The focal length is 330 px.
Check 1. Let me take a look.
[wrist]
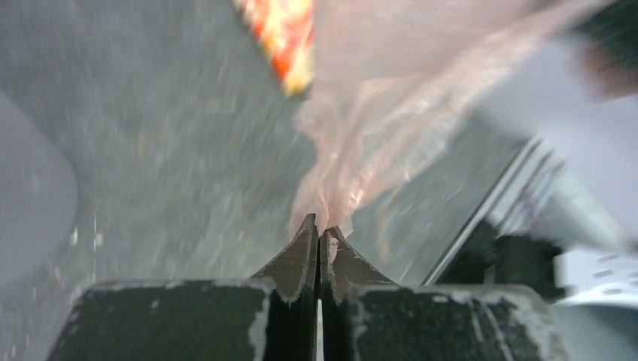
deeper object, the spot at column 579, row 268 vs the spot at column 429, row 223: the spot at column 429, row 223
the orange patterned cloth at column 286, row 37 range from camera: 472 mm
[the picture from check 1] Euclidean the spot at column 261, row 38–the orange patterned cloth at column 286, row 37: 39 mm
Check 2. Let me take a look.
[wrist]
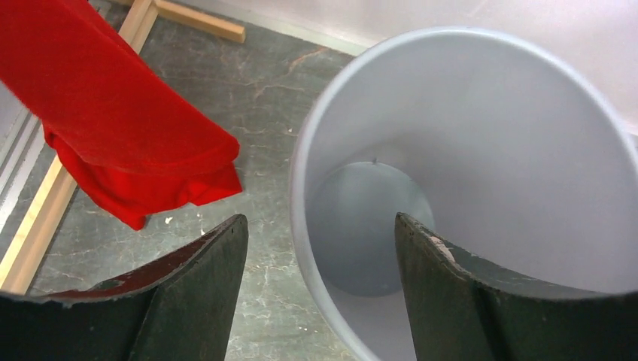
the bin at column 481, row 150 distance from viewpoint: 314 mm
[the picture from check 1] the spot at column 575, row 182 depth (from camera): 605 mm
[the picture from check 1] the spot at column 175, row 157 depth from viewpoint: 418 mm
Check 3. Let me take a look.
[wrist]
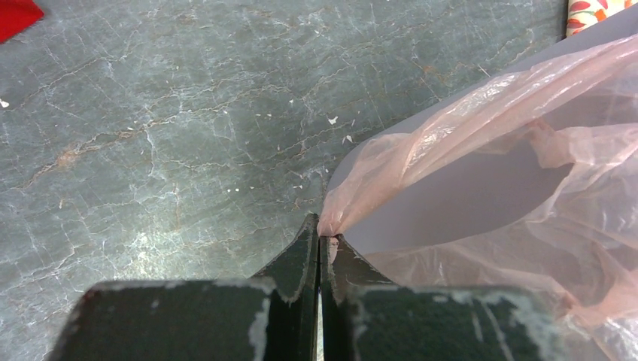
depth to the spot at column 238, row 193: 300 mm
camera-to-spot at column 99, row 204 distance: 264 mm
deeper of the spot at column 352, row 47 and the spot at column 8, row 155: the spot at column 352, row 47
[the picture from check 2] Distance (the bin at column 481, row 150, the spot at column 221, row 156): 241 mm
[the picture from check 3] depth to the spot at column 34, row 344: 247 mm
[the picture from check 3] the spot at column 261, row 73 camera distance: 310 mm
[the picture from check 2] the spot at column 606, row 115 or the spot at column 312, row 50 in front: the spot at column 606, row 115
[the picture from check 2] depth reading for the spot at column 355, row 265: 431 mm
